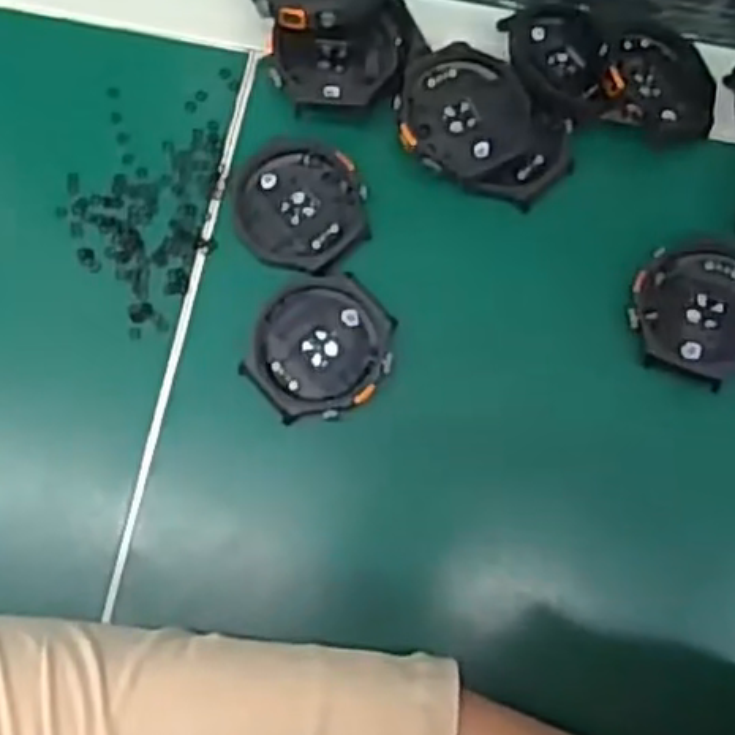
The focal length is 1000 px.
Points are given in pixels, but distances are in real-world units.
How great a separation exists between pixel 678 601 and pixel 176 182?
671 millimetres

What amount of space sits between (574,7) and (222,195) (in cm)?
16.1

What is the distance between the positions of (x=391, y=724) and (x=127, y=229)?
7.78 inches

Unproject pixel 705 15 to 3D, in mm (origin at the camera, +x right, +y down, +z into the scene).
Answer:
(142, -149, 414)

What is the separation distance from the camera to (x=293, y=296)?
37.2cm

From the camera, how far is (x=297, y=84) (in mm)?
373

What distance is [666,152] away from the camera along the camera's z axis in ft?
1.366

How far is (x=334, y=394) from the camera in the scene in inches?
14.23

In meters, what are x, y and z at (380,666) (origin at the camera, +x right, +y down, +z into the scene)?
(0.003, 0.085, 0.306)

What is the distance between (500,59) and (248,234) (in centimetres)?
11.7

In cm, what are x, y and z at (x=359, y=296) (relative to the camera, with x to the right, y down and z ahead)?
(-0.3, -2.7, 36.4)

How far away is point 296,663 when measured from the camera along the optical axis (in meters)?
0.304

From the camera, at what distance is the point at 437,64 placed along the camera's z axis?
1.226ft

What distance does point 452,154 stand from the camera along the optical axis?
1.230 ft

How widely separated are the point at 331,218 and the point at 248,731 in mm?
177

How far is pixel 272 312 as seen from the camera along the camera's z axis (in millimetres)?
368

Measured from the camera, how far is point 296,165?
37.9cm

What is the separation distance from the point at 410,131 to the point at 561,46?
0.077m
